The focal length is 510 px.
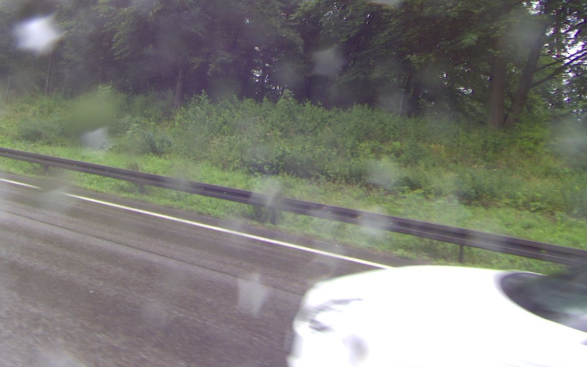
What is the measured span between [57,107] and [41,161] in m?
9.95

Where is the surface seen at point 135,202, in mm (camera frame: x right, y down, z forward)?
(-4009, 469, 12687)

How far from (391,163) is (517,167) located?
3.53 meters

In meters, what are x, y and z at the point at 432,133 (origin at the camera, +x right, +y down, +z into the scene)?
(4.75, -1.69, 18.37)

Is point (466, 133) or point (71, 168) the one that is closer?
point (71, 168)

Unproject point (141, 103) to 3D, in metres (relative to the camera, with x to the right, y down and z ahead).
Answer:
(-6.74, -3.38, 21.96)

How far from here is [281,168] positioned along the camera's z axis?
15107 mm

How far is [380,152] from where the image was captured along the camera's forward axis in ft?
52.9

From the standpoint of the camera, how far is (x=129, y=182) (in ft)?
45.8

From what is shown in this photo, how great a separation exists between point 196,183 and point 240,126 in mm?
6981

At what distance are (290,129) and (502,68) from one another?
7.48 m

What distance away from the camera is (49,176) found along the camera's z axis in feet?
48.7

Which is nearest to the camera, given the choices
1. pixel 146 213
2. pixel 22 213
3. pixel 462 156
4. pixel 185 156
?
pixel 22 213

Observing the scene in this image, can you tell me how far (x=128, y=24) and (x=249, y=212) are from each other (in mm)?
11345

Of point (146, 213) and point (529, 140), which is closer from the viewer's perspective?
point (146, 213)

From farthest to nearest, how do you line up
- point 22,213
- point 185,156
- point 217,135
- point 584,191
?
point 217,135, point 185,156, point 584,191, point 22,213

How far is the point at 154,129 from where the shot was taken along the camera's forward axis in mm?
19103

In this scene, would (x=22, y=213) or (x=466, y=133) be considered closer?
(x=22, y=213)

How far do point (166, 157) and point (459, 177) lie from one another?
29.8 feet

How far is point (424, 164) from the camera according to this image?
15.1 metres

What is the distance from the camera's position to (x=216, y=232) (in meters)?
9.90

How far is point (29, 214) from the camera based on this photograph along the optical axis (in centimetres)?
838

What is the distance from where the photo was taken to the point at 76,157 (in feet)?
54.5
